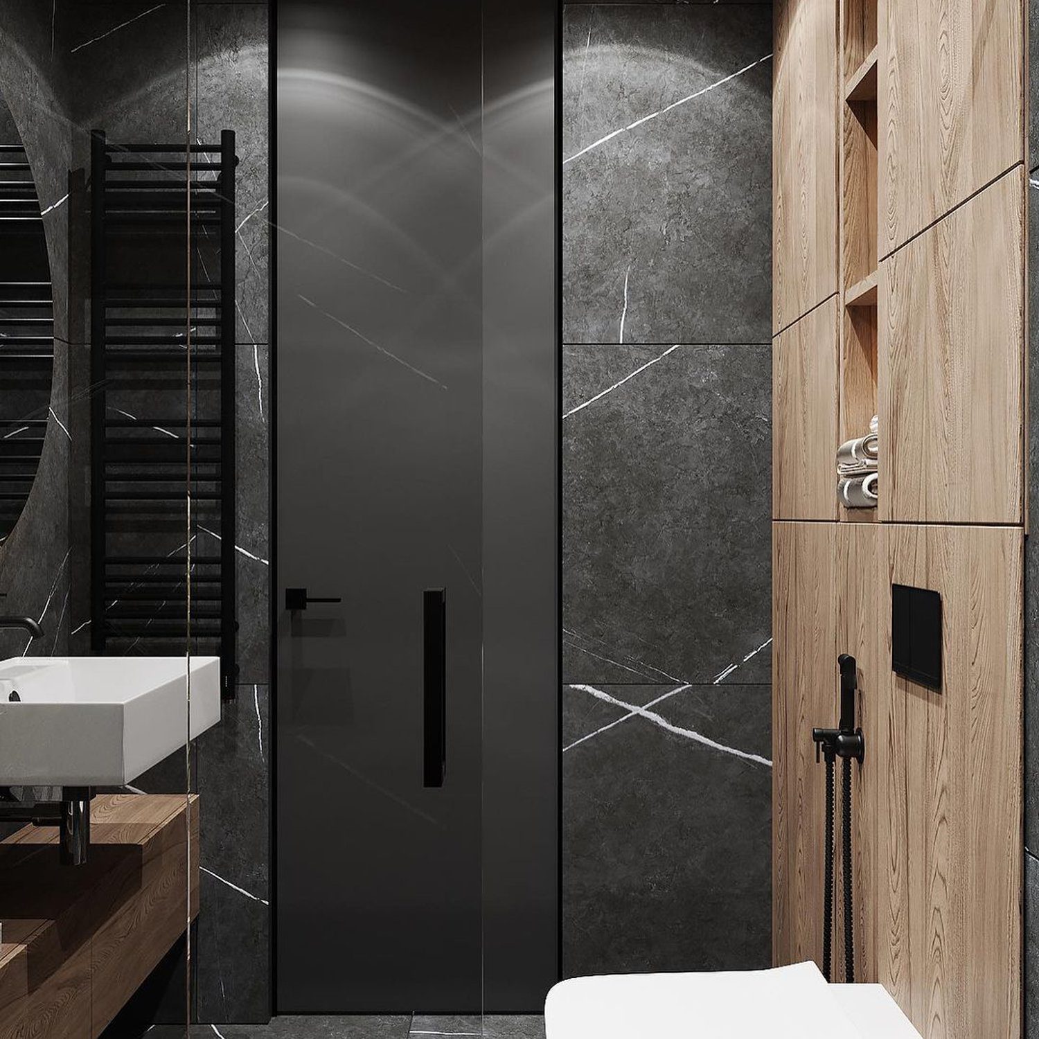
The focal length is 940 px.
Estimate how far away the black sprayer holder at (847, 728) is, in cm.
171.6
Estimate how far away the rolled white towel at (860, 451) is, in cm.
169.0
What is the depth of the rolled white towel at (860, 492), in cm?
170.3
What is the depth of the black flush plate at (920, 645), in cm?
143.4
